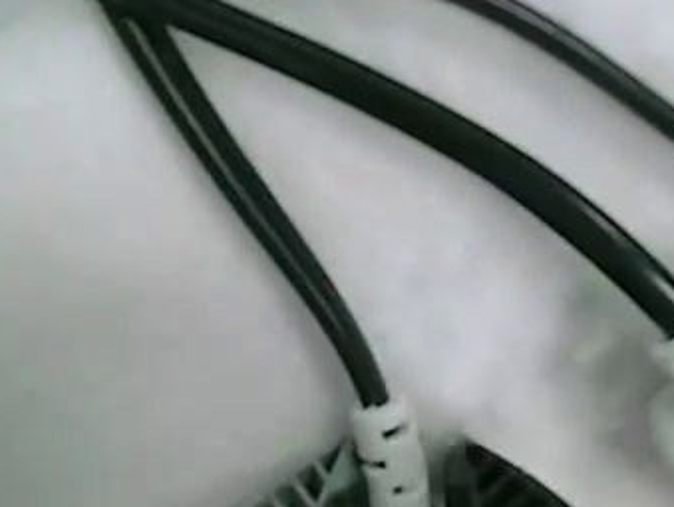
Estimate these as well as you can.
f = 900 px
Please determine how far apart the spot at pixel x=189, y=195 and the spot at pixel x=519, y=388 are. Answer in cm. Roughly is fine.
5 cm
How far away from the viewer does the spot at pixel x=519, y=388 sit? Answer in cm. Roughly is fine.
12 cm
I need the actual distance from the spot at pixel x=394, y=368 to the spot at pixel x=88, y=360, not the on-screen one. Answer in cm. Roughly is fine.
4 cm
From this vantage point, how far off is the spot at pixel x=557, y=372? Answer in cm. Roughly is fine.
12 cm
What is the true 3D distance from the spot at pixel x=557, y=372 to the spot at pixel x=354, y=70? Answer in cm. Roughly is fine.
5 cm
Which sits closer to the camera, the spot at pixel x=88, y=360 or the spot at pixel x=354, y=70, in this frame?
the spot at pixel x=354, y=70
